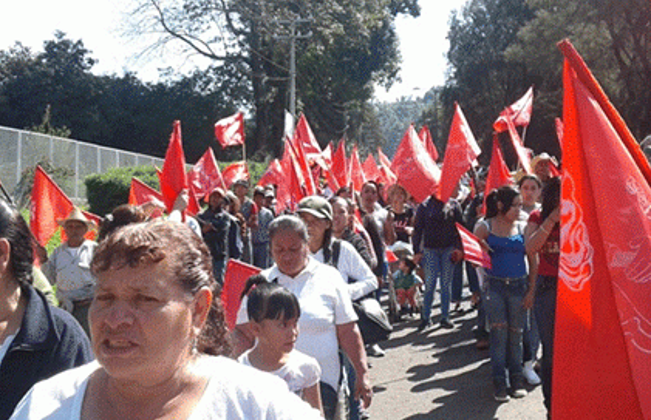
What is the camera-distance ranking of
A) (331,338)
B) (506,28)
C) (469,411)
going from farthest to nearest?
1. (506,28)
2. (469,411)
3. (331,338)

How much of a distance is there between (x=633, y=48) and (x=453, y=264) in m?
17.8

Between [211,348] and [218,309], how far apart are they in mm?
138

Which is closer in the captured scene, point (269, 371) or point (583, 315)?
point (583, 315)

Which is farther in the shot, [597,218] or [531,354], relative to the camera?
[531,354]

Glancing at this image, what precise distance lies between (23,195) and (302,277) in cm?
1773

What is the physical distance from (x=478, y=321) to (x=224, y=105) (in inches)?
1300

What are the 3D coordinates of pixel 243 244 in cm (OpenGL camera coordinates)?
(-117, -50, -1270)

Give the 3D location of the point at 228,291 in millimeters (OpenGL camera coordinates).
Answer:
(-598, -498, -5449)

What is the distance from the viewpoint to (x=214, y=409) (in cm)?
188

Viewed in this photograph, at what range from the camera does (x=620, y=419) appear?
2705 mm

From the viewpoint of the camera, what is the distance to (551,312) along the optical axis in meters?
5.69

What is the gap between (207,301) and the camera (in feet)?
6.97

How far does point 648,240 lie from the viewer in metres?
2.80

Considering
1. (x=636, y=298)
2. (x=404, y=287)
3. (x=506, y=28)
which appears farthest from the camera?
(x=506, y=28)

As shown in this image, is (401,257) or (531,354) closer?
(531,354)

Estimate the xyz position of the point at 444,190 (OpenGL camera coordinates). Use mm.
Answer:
(1256, 204, -9397)

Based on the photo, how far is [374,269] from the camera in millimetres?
9033

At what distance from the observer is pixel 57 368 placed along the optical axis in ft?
8.15

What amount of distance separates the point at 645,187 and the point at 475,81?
41.8 meters

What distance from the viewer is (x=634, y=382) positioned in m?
2.72

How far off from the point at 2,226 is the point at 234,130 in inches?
478

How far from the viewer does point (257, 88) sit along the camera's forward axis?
125 ft
